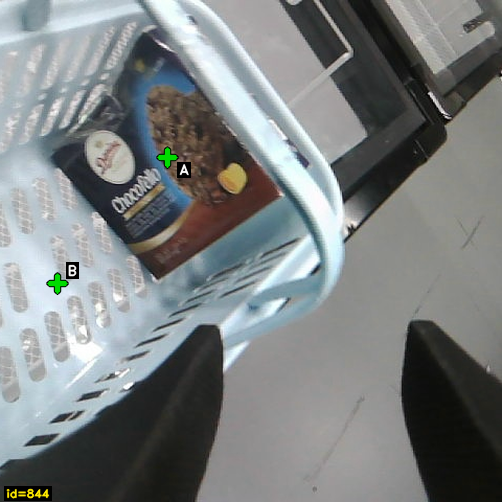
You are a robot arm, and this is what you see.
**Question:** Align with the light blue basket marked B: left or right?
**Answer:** left

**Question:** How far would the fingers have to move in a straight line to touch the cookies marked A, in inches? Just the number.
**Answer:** 11.0

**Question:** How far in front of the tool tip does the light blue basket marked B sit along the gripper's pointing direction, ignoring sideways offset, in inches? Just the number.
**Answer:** 9.2

